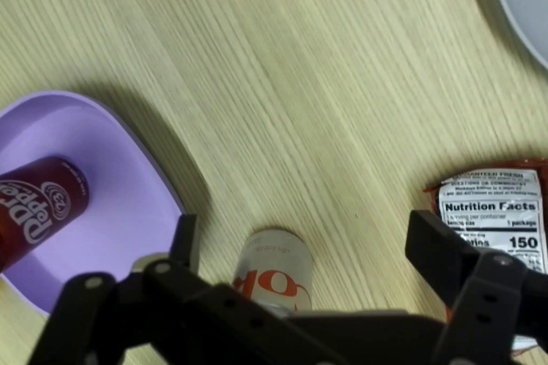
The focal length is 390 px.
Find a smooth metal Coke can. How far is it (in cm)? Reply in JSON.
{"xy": [277, 267], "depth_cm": 25.4}
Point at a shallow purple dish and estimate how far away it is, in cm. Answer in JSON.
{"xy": [125, 209], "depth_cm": 32.1}
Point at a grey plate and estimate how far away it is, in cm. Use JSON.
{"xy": [542, 25], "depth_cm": 22.2}
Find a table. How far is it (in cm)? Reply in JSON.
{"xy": [301, 129], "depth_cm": 27.3}
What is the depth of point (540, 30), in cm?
22.3
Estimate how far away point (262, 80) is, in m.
0.267
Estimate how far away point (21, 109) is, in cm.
29.0
